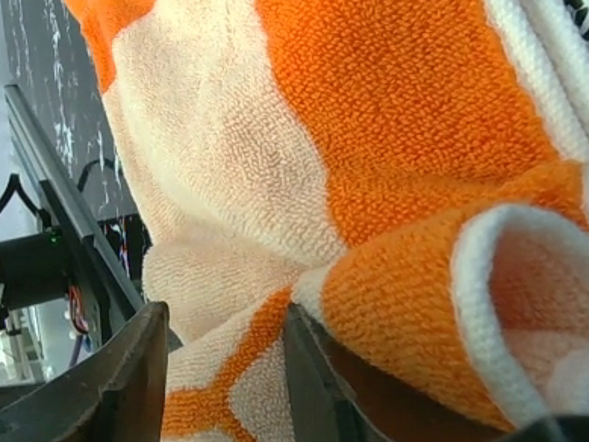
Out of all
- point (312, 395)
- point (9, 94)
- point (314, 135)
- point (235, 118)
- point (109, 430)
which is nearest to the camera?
point (109, 430)

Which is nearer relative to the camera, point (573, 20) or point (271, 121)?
point (573, 20)

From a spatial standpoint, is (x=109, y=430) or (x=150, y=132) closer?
(x=109, y=430)

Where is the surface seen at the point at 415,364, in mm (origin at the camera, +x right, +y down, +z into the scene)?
(20, 24, 102)

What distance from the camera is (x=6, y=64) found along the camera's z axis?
2.261ft

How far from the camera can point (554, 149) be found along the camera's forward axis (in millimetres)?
105

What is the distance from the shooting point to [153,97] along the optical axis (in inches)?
8.08

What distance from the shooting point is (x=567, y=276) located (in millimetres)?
96

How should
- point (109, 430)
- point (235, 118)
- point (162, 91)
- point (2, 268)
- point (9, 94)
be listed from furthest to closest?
point (9, 94)
point (2, 268)
point (162, 91)
point (235, 118)
point (109, 430)

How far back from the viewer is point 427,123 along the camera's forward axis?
12.0 cm

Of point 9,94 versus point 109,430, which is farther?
point 9,94

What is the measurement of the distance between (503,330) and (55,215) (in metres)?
0.494

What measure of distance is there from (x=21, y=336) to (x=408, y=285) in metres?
0.727

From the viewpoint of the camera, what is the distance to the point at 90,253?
46.6 centimetres

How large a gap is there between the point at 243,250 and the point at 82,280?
1.136ft

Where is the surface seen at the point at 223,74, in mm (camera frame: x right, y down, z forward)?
(-20, -41, 167)

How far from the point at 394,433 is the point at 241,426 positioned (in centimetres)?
8.2

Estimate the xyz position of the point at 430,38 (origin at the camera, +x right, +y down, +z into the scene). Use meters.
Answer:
(0.026, -0.035, 0.116)

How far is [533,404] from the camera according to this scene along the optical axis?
0.291 feet

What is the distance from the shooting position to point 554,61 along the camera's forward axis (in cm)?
10.6

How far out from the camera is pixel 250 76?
0.154 metres

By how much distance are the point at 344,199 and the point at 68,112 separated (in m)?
0.366

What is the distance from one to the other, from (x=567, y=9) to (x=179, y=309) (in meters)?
0.144
